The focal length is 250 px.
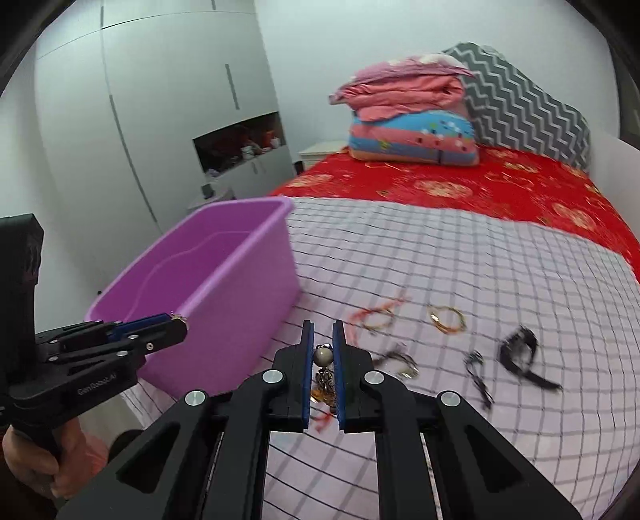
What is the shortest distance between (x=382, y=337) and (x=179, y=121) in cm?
184.6

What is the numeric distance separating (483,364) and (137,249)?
1815mm

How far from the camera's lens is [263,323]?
37.0 centimetres

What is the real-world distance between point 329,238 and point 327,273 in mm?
137

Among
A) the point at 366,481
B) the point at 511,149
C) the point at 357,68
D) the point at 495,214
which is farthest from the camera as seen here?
the point at 357,68

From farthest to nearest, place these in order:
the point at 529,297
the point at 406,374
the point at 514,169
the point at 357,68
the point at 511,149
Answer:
the point at 357,68 → the point at 511,149 → the point at 514,169 → the point at 529,297 → the point at 406,374

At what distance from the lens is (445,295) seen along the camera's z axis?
410 millimetres

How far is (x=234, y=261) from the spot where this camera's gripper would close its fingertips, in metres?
0.180

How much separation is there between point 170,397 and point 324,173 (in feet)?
3.568

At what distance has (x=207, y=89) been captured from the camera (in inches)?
52.95

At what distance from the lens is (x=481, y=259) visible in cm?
46.4

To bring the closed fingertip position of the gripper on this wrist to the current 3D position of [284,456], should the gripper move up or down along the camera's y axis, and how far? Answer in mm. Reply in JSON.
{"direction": "down", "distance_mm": 201}

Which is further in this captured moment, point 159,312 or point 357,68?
point 357,68

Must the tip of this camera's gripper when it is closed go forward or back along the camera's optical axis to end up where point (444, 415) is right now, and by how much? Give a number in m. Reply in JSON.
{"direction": "back", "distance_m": 0.072}

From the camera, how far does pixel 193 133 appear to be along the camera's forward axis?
1.407m

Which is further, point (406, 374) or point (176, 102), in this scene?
point (176, 102)

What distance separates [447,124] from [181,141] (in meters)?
1.653

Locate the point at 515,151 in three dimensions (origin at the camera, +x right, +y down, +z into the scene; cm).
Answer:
(126.0, -78.8, 107.5)

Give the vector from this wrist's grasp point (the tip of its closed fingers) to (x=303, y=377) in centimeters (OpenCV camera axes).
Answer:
(-0.7, 0.0, -5.0)

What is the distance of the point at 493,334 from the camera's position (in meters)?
0.324

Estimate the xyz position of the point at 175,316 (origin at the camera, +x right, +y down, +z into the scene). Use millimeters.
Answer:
(-118, 35, 170)

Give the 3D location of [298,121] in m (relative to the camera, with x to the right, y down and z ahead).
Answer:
(-0.228, -1.476, 2.055)

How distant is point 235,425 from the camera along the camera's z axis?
2.13 inches

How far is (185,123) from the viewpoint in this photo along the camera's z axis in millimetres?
1320

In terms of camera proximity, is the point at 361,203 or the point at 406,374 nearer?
the point at 406,374

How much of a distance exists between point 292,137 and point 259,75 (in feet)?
2.517

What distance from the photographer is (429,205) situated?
2.248 ft
